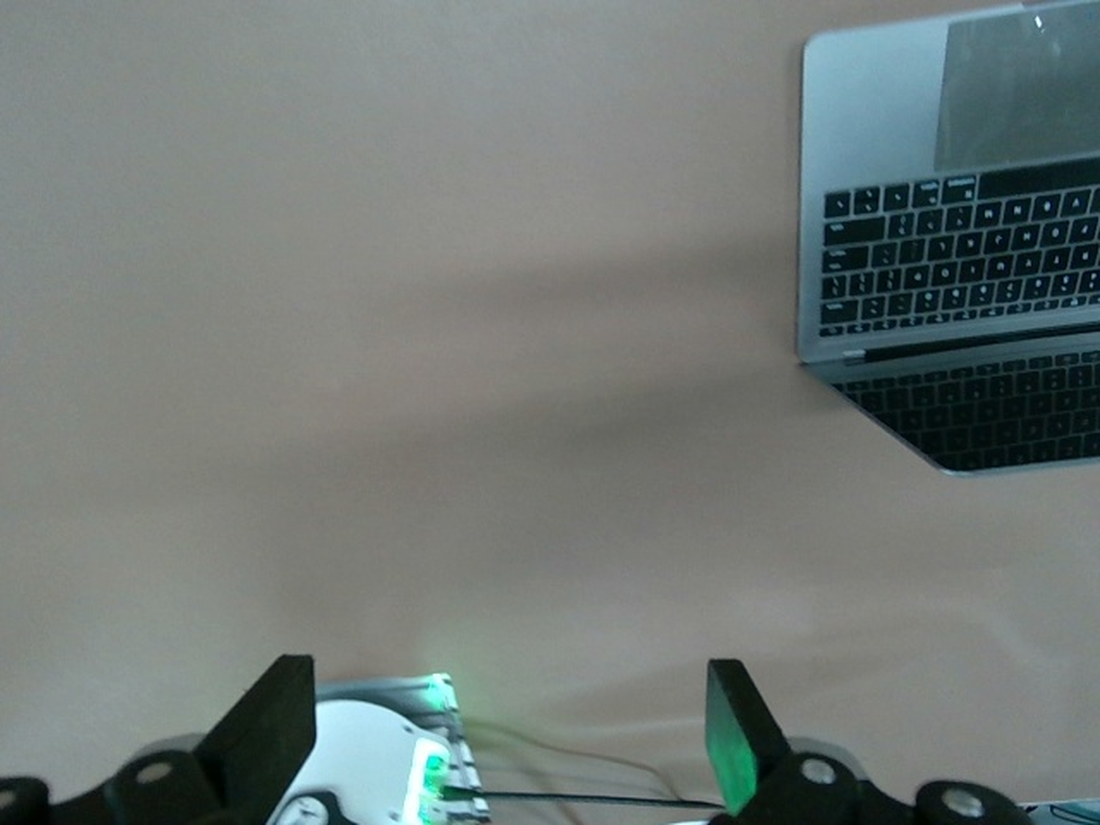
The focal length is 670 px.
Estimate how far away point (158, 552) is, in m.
0.552
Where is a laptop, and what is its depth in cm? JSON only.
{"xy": [949, 224], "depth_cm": 43.9}
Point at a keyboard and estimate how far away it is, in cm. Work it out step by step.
Location: (990, 244)
Opposite edges: (951, 177), (969, 321)
Size in the image = √((969 - 951)² + (321 - 177)²) = 145 px
Real size ≈ 10.2 cm
Depth = focal length · real size / size in the image = 670 · 10.2 / 145 = 47.1 cm
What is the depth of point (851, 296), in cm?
46.0
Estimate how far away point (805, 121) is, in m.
0.411
